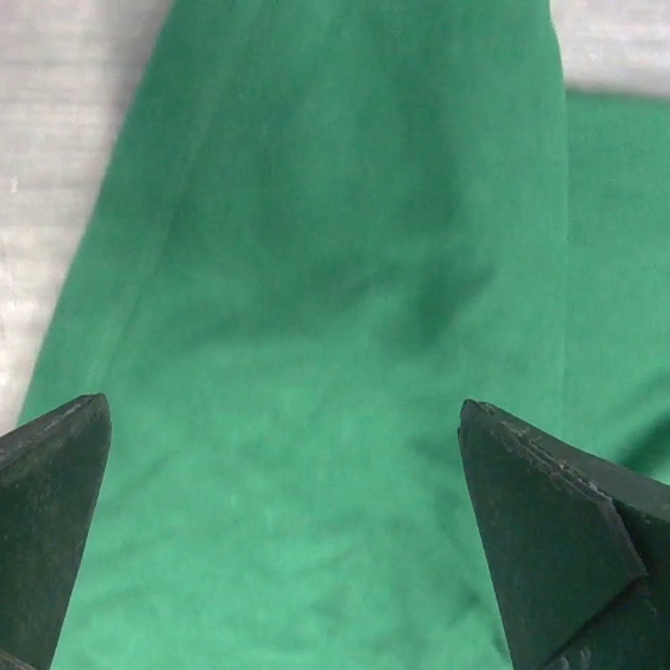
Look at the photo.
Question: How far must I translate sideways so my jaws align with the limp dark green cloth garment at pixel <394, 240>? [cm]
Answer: 3.3 cm to the right

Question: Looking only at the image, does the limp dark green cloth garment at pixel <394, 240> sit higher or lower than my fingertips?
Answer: higher

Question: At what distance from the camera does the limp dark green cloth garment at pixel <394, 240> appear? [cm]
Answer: 17.7 cm

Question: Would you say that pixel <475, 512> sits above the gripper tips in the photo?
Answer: no

